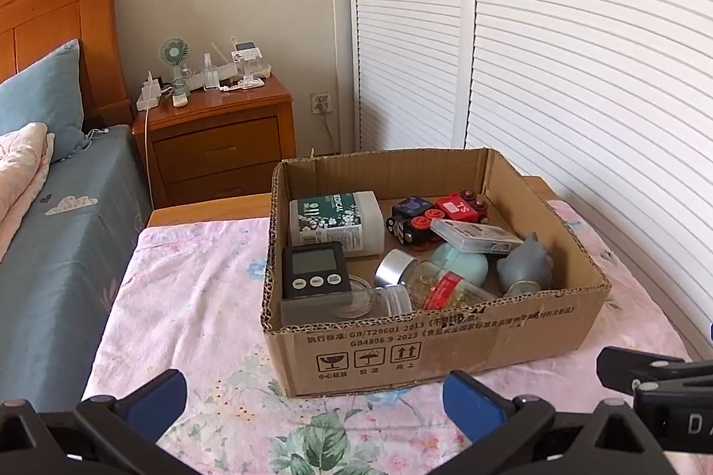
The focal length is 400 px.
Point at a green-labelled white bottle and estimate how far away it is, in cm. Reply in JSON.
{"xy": [336, 223], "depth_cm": 34.1}
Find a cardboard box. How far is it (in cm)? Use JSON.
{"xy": [432, 354], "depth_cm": 25.3}
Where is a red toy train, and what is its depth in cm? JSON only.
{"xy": [453, 212], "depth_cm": 36.8}
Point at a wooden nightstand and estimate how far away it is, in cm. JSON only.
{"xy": [218, 140], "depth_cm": 107.8}
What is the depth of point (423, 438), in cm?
24.7
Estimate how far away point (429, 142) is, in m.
1.009
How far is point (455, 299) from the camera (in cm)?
26.7
